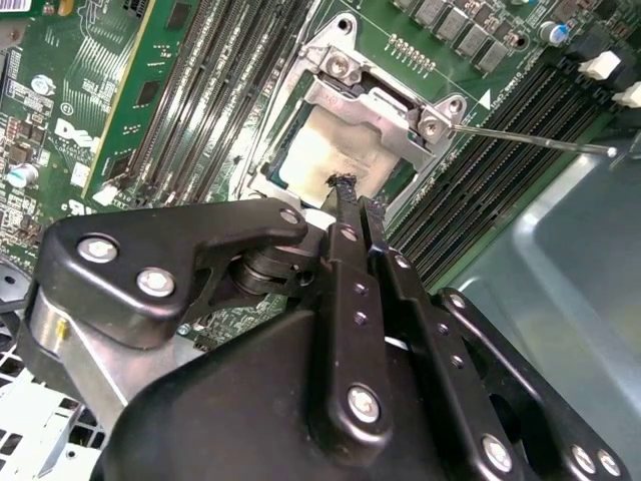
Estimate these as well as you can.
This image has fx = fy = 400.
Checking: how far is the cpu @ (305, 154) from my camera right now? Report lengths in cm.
The z-distance from the camera to the cpu @ (305, 154) is 16.9 centimeters.
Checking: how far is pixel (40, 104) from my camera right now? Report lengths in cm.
The z-distance from the camera to pixel (40, 104) is 16.5 centimeters.
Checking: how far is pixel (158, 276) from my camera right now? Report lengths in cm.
The z-distance from the camera to pixel (158, 276) is 7.0 centimeters.
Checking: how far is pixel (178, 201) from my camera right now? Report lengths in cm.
The z-distance from the camera to pixel (178, 201) is 18.5 centimeters.
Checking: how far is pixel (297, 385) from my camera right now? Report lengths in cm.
The z-distance from the camera to pixel (297, 385) is 6.9 centimeters.
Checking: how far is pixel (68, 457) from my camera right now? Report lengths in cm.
The z-distance from the camera to pixel (68, 457) is 17.1 centimeters.
